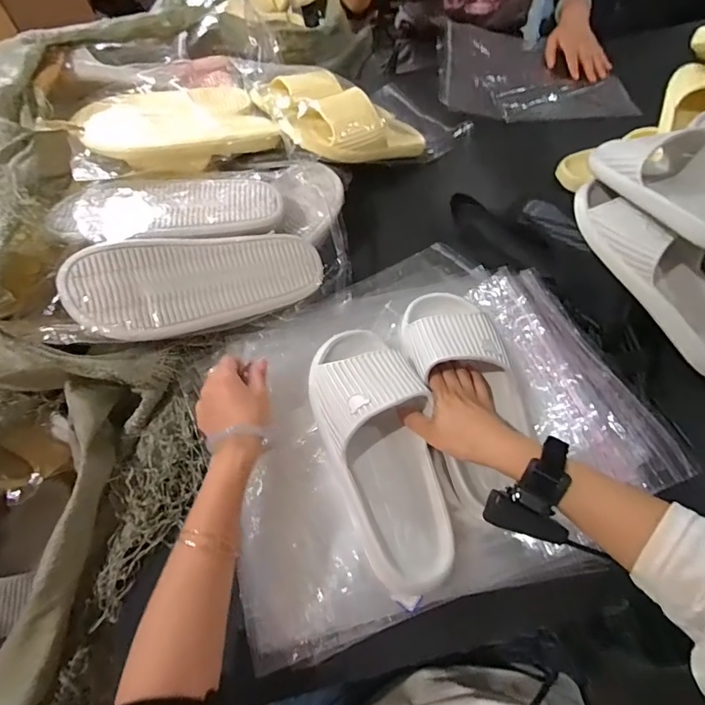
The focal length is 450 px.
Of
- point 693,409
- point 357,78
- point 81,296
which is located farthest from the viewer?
point 357,78

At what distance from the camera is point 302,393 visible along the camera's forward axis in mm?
535

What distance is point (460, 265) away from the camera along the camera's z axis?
25.11 inches

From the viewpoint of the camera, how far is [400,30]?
1081 mm

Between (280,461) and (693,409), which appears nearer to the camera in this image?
(280,461)

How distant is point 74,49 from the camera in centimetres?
68.6

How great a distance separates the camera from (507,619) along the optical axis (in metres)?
0.59

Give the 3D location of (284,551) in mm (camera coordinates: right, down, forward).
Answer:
(-66, 193, 441)

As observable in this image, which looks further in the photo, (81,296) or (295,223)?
(295,223)

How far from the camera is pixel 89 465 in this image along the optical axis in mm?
456

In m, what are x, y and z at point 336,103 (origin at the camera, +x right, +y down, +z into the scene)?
(-0.024, -0.374, 0.680)

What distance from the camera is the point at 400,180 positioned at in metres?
0.76

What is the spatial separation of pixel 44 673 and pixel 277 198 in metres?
0.57

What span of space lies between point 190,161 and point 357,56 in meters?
1.03

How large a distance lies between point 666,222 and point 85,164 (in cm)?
66.9

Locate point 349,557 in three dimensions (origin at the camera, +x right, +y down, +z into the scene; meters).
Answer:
(-0.003, 0.198, 0.438)

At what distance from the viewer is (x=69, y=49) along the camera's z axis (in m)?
0.68

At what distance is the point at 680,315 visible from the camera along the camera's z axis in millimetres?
483

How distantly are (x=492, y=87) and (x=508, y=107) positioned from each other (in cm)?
4.5

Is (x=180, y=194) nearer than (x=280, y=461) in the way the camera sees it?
No

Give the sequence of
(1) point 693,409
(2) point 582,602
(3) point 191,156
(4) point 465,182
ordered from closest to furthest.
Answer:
(2) point 582,602
(3) point 191,156
(4) point 465,182
(1) point 693,409

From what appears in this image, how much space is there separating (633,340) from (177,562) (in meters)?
0.53

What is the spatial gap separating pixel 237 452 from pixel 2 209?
0.37 m
